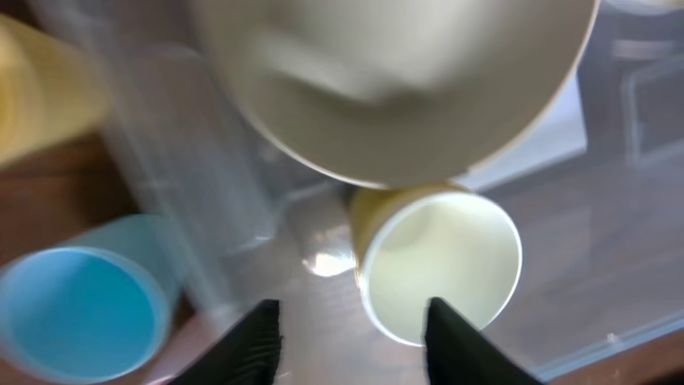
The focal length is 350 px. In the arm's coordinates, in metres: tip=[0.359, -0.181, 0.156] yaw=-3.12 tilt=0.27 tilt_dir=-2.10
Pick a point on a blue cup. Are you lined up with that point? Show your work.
Blue cup: pixel (89, 290)
Going straight down, the gripper lands at: (310, 188)
Error right in the picture ≈ -0.140 m
Error up in the picture ≈ -0.055 m
Picture right, in the arm's axes = (cos(yaw), sin(yaw)) = (cos(-3.12), sin(-3.12)) = (-1.000, -0.022)
Picture up, in the arm's axes = (-sin(yaw), cos(yaw)) = (0.022, -1.000)
Move = error right · picture right + error up · picture up = -0.140 · (-1.000, -0.022) + (-0.055) · (0.022, -1.000) = (0.139, 0.058) m
Target = tip + move = (0.359, -0.181) + (0.139, 0.058) = (0.498, -0.123) m
Length of the move = √(0.139² + 0.058²) = 0.151 m
Lined up (within 0.02 m)? 0.151 ≥ 0.02, so no
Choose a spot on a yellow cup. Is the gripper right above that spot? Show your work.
Yellow cup: pixel (53, 101)
Going straight down, the gripper lands at: (310, 188)
Error right in the picture ≈ -0.125 m
Error up in the picture ≈ 0.059 m
Picture right, in the arm's axes = (cos(yaw), sin(yaw)) = (cos(-3.12), sin(-3.12)) = (-1.000, -0.022)
Picture up, in the arm's axes = (-sin(yaw), cos(yaw)) = (0.022, -1.000)
Move = error right · picture right + error up · picture up = -0.125 · (-1.000, -0.022) + 0.059 · (0.022, -1.000) = (0.126, -0.056) m
Target = tip + move = (0.359, -0.181) + (0.126, -0.056) = (0.485, -0.237) m
Length of the move = √(0.126² + (-0.056)²) = 0.138 m
Lined up (within 0.02 m)? 0.138 ≥ 0.02, so no
